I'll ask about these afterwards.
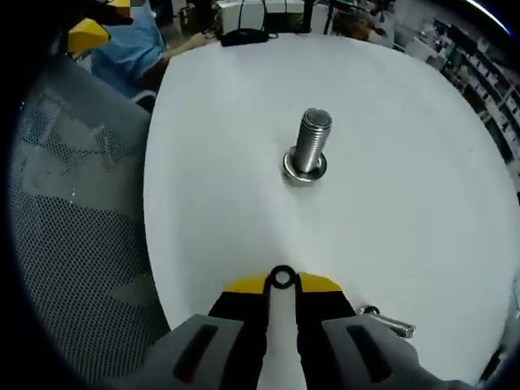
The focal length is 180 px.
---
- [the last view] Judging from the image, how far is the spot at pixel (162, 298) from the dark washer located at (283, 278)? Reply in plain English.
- From the spot at pixel (162, 298) to the dark washer located at (283, 278) it is 4.2 inches.
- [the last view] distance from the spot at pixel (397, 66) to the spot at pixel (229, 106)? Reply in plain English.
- Going straight from the spot at pixel (397, 66) to the spot at pixel (229, 106) covers 19.6 inches.
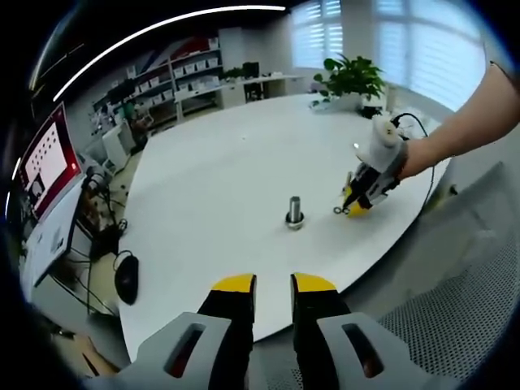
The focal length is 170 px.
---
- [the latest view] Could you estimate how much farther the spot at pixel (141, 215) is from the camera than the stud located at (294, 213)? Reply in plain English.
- The front-to-back separation from the stud located at (294, 213) back to the spot at pixel (141, 215) is 3.3 inches.
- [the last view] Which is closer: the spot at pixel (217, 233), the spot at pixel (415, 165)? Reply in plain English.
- Checking the spot at pixel (217, 233) against the spot at pixel (415, 165), the one with less depth is the spot at pixel (415, 165).
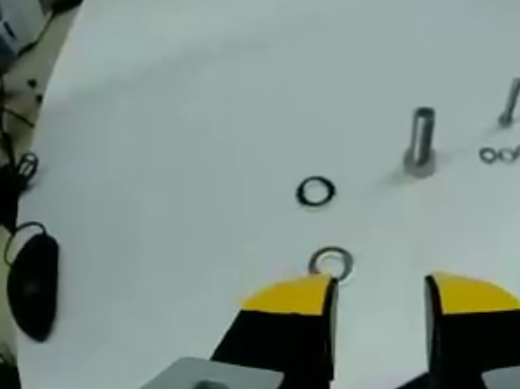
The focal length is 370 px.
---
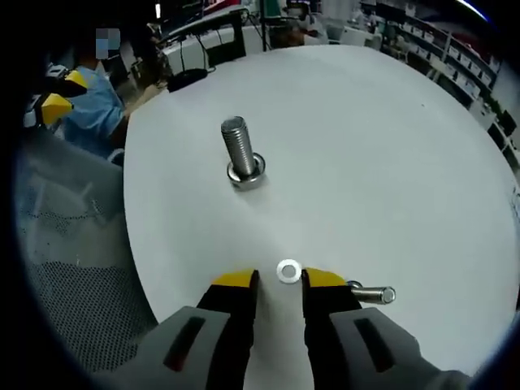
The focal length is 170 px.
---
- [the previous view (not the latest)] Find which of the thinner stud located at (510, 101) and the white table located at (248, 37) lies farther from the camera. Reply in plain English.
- As for the thinner stud located at (510, 101) and the white table located at (248, 37), the farther away is the white table.
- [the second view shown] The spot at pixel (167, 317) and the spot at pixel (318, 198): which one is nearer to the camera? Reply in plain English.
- Comparing how far the spot at pixel (167, 317) and the spot at pixel (318, 198) are from the camera, the nearer is the spot at pixel (167, 317).
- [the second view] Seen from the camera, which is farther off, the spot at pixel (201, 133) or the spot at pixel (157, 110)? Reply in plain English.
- Of the spot at pixel (201, 133) and the spot at pixel (157, 110), the one farther from the camera is the spot at pixel (157, 110).
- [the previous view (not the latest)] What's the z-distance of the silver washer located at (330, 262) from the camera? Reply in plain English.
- The camera's distance to the silver washer located at (330, 262) comes out to 11.5 inches.
